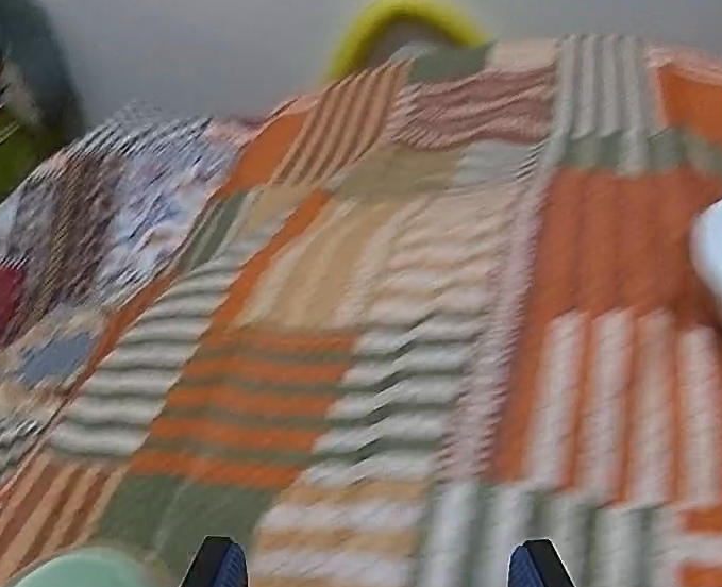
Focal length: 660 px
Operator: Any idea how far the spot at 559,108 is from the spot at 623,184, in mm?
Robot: 239 millimetres
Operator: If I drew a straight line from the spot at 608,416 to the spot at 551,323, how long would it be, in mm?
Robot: 67 millimetres
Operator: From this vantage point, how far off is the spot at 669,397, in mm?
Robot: 286 millimetres
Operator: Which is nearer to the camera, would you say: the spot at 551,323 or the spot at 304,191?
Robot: the spot at 551,323
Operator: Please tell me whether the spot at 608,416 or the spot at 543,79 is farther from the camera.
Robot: the spot at 543,79
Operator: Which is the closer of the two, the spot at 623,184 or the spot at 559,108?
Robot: the spot at 623,184
